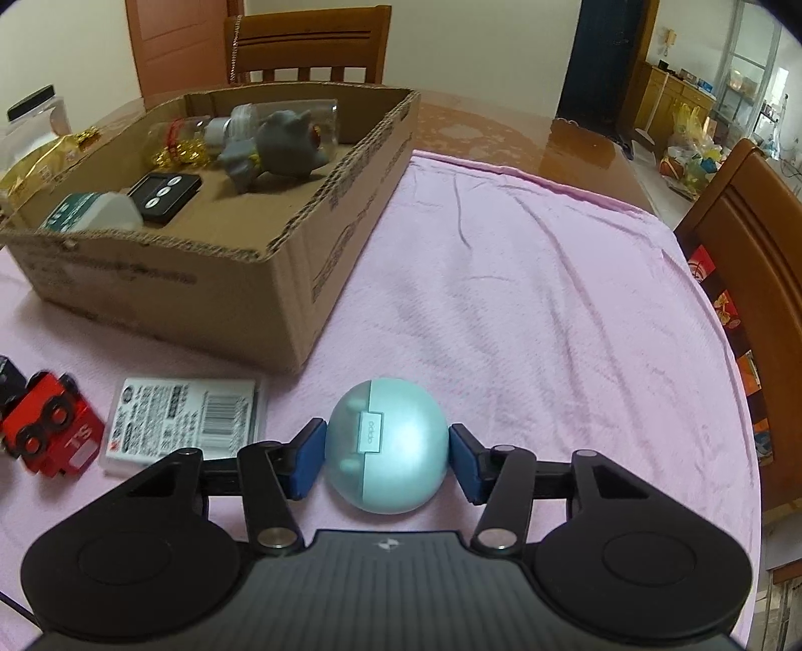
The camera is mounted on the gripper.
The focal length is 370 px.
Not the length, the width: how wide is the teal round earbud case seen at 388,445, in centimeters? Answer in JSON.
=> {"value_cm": 4.3}
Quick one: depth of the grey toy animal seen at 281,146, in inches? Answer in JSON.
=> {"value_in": 9.0}
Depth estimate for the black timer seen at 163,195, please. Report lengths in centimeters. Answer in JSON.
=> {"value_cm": 22.9}
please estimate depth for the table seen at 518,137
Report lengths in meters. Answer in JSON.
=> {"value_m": 0.383}
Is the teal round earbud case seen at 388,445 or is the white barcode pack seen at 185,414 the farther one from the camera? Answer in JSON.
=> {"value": "white barcode pack"}
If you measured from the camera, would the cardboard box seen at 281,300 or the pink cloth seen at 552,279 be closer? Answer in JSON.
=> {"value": "cardboard box"}
